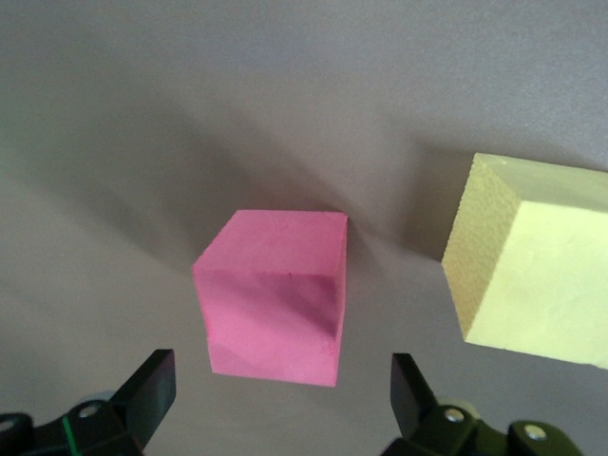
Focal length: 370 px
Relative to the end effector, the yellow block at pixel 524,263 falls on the right.
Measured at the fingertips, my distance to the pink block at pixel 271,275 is 0.051 m.
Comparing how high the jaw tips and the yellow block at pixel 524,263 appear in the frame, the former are lower.
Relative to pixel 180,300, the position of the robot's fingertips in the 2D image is lower.
